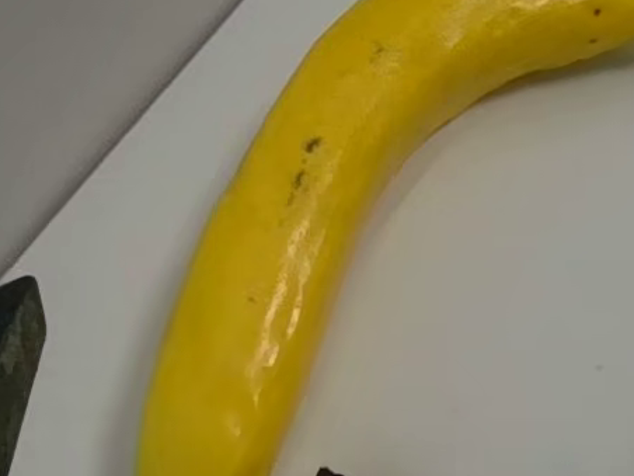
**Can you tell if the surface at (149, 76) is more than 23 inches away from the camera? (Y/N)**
N.

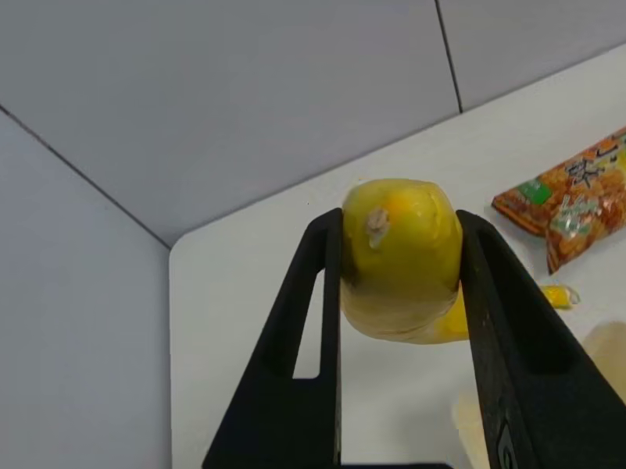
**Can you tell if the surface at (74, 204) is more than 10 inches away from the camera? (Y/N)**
Y.

